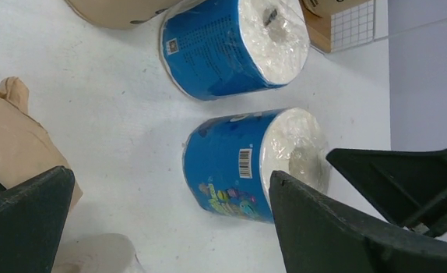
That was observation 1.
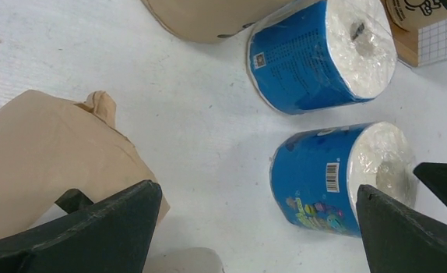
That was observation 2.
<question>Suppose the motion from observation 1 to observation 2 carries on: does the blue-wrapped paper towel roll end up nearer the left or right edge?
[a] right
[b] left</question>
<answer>a</answer>
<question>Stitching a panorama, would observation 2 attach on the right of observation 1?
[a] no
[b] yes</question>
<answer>a</answer>
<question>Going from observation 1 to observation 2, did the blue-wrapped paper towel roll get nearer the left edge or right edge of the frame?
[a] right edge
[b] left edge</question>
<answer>a</answer>
